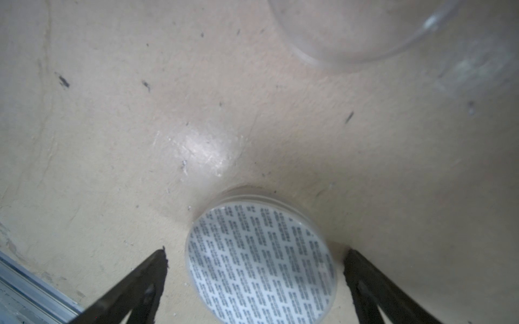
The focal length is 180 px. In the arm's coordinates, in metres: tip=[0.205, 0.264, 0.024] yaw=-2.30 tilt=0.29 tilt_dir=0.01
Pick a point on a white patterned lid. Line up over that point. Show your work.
White patterned lid: at (262, 269)
Where the gripper would land: (257, 264)
Offset right in the picture ≈ 0.003 m
Offset up in the picture ≈ -0.002 m
Picture right, in the arm's axes = (cos(yaw), sin(yaw)) = (cos(-2.30), sin(-2.30)) = (-0.666, -0.746)
Picture up, in the arm's axes = (-sin(yaw), cos(yaw)) = (0.746, -0.666)
Move = offset right * picture right + offset up * picture up = 0.003 * (-0.666, -0.746) + (-0.002) * (0.746, -0.666) = (-0.003, -0.001) m
New position = tip + move = (0.205, 0.264) + (-0.003, -0.001) = (0.202, 0.263) m
Distance to move = sqrt((-0.003)^2 + (-0.001)^2) = 0.003 m
Already lined up (within 0.02 m)? 0.003 < 0.02, so yes
